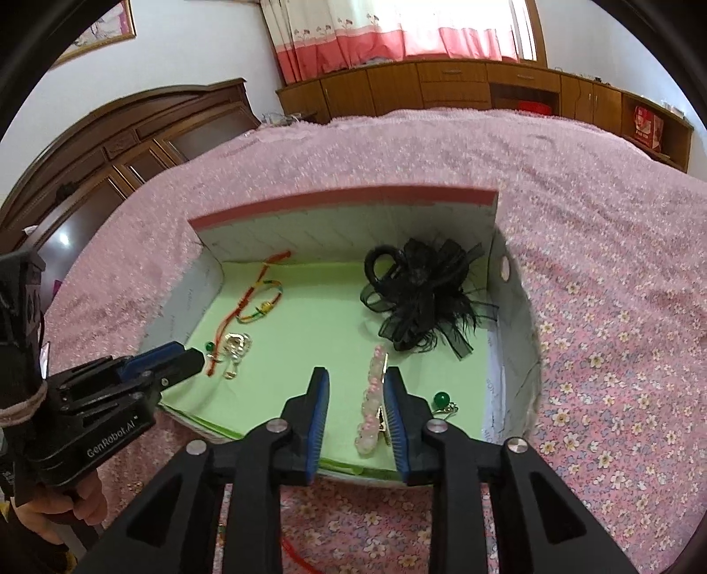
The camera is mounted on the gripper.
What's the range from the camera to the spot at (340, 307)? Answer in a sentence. The depth of the spot at (340, 307) is 21.7 cm.
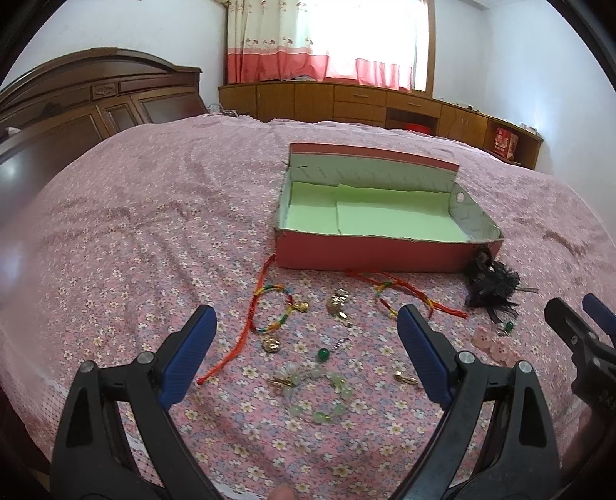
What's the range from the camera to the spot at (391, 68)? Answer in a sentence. The depth of the spot at (391, 68) is 188.8 cm.
